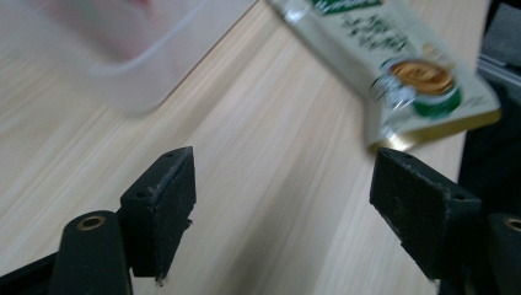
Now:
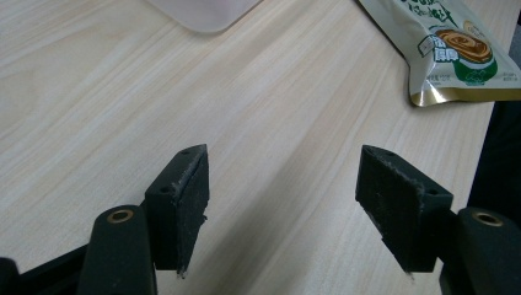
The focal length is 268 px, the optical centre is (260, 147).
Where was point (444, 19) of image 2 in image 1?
[400, 47]
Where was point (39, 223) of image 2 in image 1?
out of view
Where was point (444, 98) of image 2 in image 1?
[404, 145]
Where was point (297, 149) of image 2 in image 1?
[245, 232]
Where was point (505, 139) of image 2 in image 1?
[492, 152]
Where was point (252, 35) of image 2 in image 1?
[191, 103]
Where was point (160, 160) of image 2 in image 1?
hidden
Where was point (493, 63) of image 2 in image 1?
[457, 90]
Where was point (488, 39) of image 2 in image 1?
[451, 61]
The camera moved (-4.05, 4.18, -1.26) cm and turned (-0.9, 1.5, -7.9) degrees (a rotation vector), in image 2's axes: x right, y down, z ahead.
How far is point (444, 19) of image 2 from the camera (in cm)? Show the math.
Same point in image 1: (400, 47)
Lens distortion: small
With the camera's turn undone = (400, 47) rotated by (0.9, -1.5, 7.9) degrees = (404, 63)
Shift in y = 63 - 19 = 44 px
Pixels from centre = 63 - 147 = -84 px
Depth = (focal length * move down - pixels from centre * move ahead) / shift = (268 * 4.18 - (-84) * (-1.26)) / 44 = (1120.24 - 105.84) / 44 = 1014.4 / 44 = 23.1 cm
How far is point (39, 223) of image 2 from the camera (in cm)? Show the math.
Same point in image 1: out of view, so can't triangulate
Depth by eye ~ 12.2 cm
